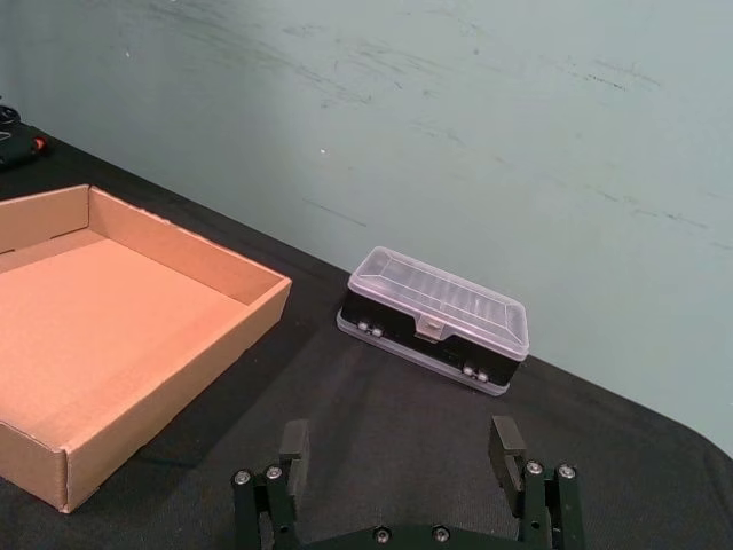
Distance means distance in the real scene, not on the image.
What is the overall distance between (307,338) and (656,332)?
0.56 metres

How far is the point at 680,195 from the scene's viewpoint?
1.915 ft

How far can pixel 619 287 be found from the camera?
65.0 cm

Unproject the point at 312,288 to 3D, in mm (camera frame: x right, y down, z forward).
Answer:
(-51, 12, 429)

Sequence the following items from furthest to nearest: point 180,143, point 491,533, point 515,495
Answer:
point 180,143 > point 491,533 > point 515,495

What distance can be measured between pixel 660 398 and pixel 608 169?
36.4 cm

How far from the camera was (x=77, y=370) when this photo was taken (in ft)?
0.85

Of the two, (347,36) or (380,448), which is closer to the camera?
(380,448)

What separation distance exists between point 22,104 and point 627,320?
3.963 ft

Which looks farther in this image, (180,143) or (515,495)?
(180,143)

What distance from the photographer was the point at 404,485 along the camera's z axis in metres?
0.27

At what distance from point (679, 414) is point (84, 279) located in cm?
80.4

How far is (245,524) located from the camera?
12.3 cm

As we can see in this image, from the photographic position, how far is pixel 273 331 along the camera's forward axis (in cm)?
35.6

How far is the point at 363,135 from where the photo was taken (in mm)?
700

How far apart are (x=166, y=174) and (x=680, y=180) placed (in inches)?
33.19

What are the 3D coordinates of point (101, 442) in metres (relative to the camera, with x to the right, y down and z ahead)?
(-0.114, 0.072, 0.193)

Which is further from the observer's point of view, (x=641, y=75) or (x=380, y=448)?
(x=641, y=75)

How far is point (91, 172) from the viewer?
1.618 ft

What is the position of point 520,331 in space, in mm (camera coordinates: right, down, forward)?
(128, 46, 372)

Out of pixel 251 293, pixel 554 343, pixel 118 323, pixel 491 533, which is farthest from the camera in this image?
pixel 554 343

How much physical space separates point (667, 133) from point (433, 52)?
321mm

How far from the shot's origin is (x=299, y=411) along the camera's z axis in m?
0.29
